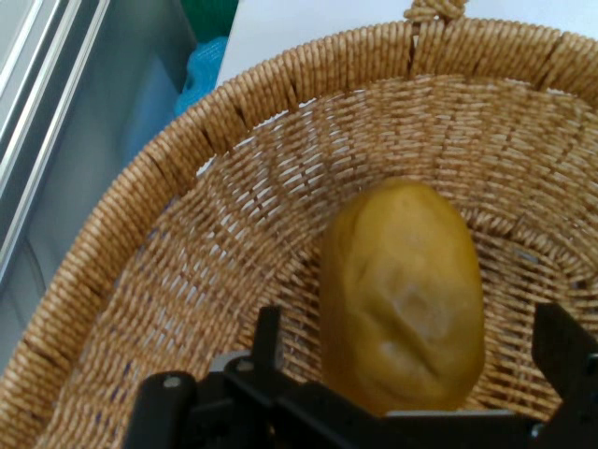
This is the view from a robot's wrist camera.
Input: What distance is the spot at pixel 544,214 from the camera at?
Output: 9.4 inches
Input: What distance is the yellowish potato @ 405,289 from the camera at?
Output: 7.1 inches
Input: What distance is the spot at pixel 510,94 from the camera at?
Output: 8.5 inches
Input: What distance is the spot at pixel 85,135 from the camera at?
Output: 20.2 inches
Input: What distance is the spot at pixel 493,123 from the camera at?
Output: 9.0 inches
